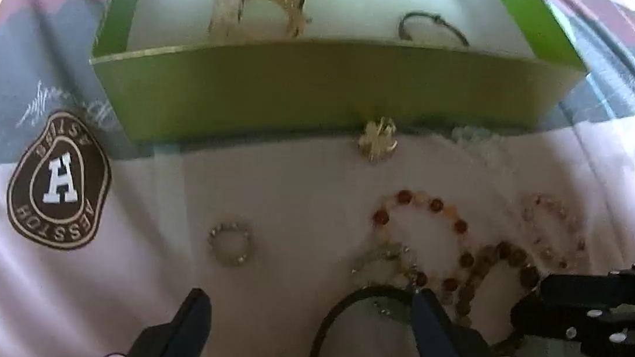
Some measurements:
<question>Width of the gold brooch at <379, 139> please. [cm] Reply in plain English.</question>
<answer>I'd say 2.3 centimetres.</answer>
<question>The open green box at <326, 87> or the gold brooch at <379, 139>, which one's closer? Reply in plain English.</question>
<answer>The open green box is closer to the camera.</answer>
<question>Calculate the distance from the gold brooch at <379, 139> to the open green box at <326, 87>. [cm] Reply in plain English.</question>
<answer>Around 4.8 centimetres, point to point.</answer>
